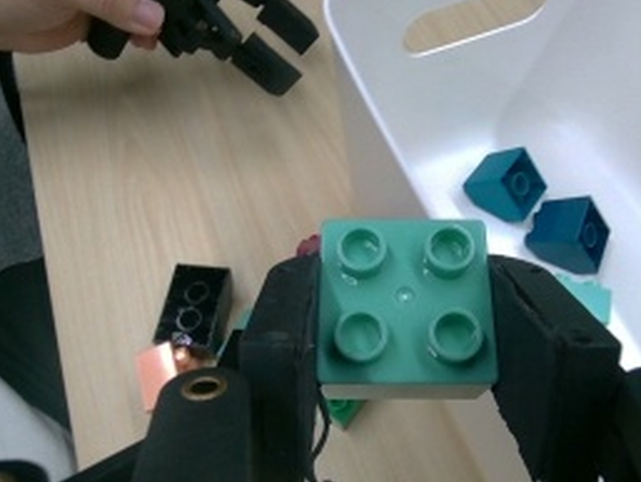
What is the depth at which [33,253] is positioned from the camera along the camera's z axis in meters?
1.10

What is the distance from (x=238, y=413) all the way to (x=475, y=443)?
21.2 cm

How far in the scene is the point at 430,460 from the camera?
0.865 ft

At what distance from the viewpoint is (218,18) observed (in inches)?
12.53

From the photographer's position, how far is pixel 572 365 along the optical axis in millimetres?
68

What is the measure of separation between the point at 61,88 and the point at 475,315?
0.42 meters

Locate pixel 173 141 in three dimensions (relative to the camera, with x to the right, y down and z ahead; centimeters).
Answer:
(-10.2, -7.0, 39.0)

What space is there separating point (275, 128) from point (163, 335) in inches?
6.67

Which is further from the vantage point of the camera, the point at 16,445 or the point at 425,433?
the point at 16,445

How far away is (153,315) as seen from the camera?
1.055 ft

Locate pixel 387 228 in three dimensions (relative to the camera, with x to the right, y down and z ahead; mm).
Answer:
(14, -3, 112)

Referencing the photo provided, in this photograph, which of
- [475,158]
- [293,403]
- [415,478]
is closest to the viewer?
[293,403]

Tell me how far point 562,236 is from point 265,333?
25.2 centimetres

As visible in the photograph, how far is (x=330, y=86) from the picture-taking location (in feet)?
1.32

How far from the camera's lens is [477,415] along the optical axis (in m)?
0.22

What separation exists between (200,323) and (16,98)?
0.28m

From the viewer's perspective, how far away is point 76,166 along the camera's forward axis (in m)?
0.39

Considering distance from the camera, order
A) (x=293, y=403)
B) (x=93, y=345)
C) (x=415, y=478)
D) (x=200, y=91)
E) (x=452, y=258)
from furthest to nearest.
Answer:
(x=200, y=91) → (x=93, y=345) → (x=415, y=478) → (x=452, y=258) → (x=293, y=403)

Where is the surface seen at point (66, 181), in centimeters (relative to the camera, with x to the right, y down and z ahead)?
(-17.2, -4.0, 38.0)

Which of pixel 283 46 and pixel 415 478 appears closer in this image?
pixel 415 478

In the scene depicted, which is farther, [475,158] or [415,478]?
[475,158]

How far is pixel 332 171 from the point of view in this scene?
1.190 ft
